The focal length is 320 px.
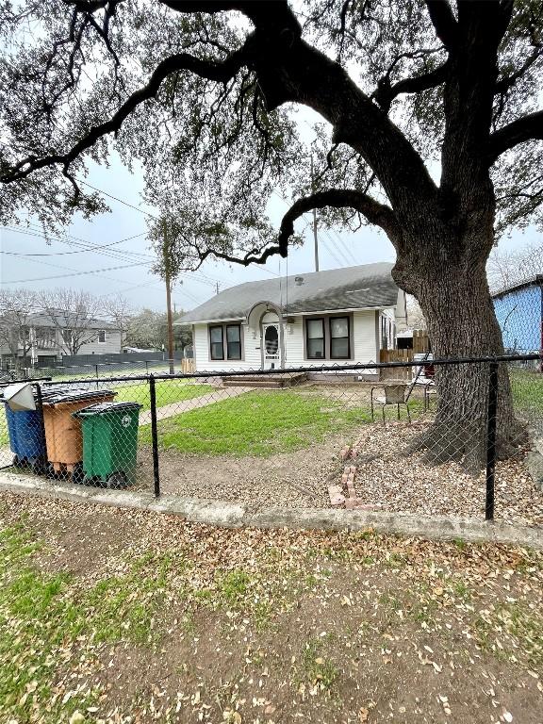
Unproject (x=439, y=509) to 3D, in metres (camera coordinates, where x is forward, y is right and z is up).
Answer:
(2.74, 1.45, -1.27)

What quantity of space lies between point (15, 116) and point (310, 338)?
1003 cm

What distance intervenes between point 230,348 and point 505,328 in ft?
35.2

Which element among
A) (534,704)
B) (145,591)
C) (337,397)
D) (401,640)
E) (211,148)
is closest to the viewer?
(534,704)

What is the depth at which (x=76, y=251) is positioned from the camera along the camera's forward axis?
1858cm

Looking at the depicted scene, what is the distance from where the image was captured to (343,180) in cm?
789

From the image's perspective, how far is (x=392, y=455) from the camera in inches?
160

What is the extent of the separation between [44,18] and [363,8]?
518 centimetres

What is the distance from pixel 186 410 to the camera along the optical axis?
841cm

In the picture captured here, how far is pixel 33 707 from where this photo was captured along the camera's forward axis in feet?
4.49

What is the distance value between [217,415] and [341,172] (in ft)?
21.7

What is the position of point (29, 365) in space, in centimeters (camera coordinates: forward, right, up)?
(1978, -1501, -20)

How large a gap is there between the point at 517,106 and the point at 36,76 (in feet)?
29.1

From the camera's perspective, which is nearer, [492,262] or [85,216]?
[85,216]

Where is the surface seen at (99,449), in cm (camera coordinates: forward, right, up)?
(345, -186, -95)

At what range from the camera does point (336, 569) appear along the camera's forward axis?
2002 mm

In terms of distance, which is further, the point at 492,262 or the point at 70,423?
the point at 492,262

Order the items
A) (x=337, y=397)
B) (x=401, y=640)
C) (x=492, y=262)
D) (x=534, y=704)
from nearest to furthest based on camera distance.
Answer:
(x=534, y=704), (x=401, y=640), (x=337, y=397), (x=492, y=262)

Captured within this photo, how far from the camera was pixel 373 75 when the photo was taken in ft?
20.2

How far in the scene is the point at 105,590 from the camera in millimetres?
1984

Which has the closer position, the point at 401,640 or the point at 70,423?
the point at 401,640

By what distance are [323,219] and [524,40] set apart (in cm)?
476

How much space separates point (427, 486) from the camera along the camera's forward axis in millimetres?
3166
